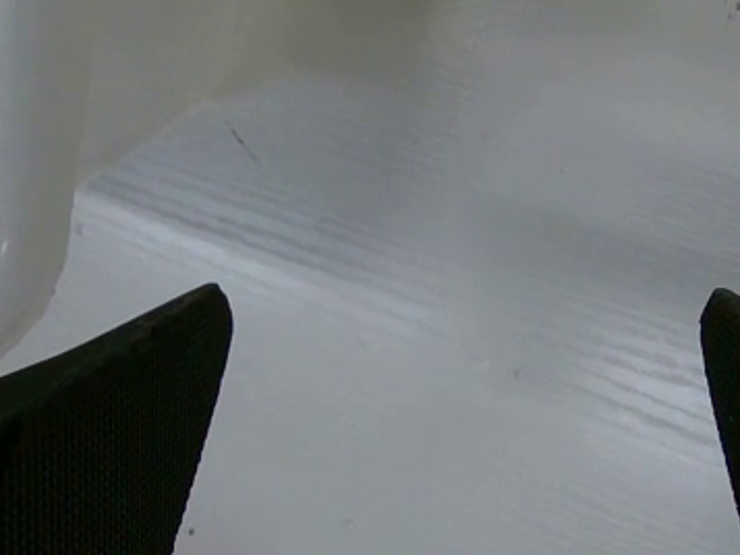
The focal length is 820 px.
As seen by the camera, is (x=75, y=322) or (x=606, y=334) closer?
(x=606, y=334)

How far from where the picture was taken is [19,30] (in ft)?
0.445

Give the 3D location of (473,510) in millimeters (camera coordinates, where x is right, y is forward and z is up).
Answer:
(37, 290, -81)

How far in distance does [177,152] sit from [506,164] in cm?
11.1

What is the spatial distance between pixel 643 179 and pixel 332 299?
4.35 inches

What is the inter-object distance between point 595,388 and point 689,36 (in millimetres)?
115

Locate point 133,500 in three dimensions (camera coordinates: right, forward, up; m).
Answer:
(-0.032, 0.120, -0.030)

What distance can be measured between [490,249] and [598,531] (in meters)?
0.105

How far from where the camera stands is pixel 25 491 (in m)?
0.095

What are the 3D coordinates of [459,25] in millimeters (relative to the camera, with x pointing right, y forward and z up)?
(26, 237, 75)

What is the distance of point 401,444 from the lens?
291 mm

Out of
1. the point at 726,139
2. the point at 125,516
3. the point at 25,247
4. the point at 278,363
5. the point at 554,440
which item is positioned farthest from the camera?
the point at 278,363

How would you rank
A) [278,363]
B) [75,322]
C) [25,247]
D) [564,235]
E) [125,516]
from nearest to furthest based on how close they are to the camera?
[125,516] < [25,247] < [564,235] < [278,363] < [75,322]

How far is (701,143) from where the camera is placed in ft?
0.738

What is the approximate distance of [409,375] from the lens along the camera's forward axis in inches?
11.05

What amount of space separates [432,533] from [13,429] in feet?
0.746

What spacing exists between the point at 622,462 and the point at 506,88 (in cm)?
12.9

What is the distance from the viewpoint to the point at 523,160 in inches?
9.61

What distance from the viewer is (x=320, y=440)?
301 mm

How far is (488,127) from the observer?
244 mm

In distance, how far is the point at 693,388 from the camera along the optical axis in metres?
0.250

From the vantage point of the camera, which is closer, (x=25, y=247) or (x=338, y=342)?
(x=25, y=247)

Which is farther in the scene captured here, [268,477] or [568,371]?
[268,477]
